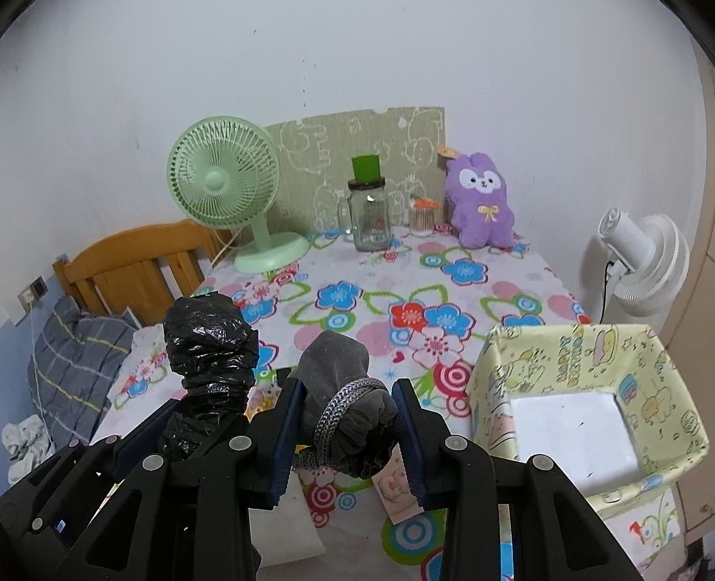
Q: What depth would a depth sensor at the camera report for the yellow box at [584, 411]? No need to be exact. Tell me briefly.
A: Its depth is about 215mm.
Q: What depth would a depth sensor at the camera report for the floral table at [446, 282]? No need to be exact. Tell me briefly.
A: About 461mm.
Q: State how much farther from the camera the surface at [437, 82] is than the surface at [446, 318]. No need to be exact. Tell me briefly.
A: Looks like 120mm.
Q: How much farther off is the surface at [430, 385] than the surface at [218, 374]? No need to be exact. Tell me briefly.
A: By about 171mm.
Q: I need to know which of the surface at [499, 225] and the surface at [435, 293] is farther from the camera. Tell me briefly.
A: Probably the surface at [499, 225].
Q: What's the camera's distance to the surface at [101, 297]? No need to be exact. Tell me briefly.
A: Close to 858mm.
